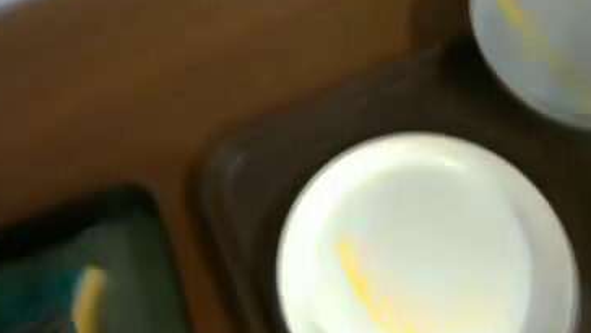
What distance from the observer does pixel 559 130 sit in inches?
14.97

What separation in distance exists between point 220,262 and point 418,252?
0.136 metres

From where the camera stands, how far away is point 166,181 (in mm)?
404

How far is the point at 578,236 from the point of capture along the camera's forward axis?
13.65 inches

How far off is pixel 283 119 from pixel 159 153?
9.8 centimetres

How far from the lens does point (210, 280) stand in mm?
368

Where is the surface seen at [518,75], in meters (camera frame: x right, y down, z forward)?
(0.173, -0.071, 0.393)

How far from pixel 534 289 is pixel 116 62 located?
1.219 feet

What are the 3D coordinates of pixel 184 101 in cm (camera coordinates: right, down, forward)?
(-8.8, -5.3, 43.2)

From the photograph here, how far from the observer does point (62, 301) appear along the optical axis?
0.341 metres

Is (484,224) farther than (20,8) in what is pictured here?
No

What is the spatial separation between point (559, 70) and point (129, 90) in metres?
0.346

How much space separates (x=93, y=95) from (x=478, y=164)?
1.019 ft

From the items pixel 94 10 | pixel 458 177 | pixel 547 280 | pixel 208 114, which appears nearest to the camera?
pixel 547 280

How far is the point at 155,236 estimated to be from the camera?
1.252 feet

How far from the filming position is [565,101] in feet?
1.264

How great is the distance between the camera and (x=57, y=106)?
0.445m

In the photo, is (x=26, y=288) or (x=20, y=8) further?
(x=20, y=8)

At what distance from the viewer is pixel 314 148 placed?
399 millimetres

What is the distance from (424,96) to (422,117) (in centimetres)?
2.0

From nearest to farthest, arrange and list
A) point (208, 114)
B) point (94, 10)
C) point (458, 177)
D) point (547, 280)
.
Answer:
point (547, 280) → point (458, 177) → point (208, 114) → point (94, 10)

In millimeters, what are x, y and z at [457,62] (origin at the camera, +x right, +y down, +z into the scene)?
(131, -84, 416)
